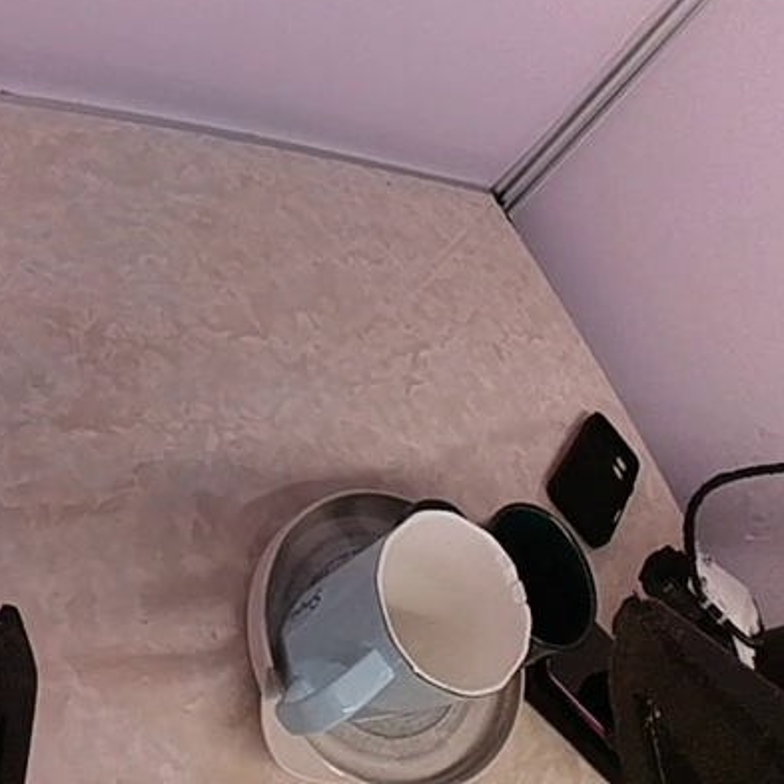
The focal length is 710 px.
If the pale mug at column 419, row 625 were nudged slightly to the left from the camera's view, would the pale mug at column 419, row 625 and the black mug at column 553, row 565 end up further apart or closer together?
Further apart.
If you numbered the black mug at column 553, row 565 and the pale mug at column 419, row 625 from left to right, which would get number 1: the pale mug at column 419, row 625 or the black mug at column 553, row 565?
The pale mug.
